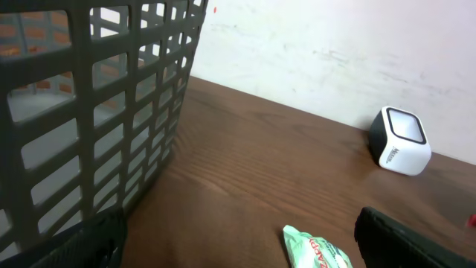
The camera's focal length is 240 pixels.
Does a 9 centimeters opening suffice to grasp the scanner across its width?
A: Yes B: No
=> B
Need depth of the scanner from the camera.
A: 28.2 centimeters B: 111.3 centimeters C: 44.5 centimeters D: 70.4 centimeters
=> C
